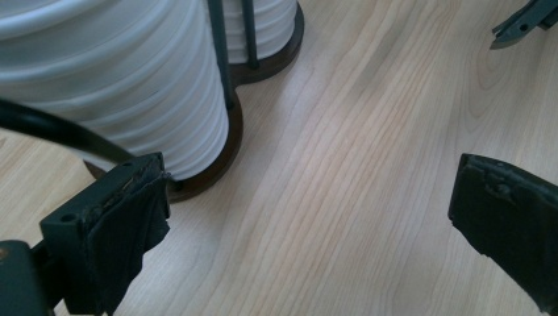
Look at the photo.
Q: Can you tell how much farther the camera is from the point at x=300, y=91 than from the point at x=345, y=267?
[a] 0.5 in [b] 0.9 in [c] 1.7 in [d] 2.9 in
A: c
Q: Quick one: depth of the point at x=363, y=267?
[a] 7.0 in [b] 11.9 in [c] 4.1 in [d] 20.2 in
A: a
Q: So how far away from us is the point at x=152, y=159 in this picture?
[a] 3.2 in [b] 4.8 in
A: a
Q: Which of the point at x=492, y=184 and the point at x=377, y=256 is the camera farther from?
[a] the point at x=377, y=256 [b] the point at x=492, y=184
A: a
